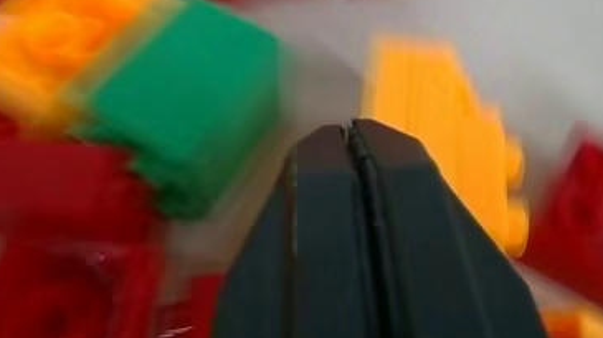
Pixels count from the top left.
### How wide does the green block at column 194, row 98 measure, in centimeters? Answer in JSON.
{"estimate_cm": 4.0}

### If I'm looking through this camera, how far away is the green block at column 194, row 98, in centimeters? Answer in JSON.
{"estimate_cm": 13.4}

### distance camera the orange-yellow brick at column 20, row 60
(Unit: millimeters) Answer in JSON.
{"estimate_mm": 144}

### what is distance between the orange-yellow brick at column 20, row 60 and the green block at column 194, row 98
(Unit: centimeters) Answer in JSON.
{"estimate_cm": 4.2}

